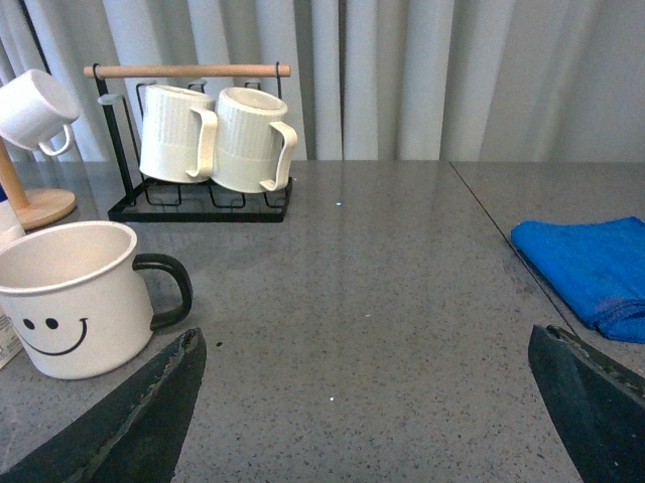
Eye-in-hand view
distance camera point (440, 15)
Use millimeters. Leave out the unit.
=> 601
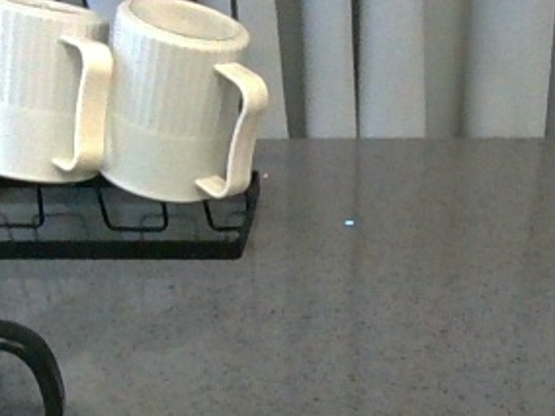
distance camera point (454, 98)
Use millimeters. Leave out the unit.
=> 754
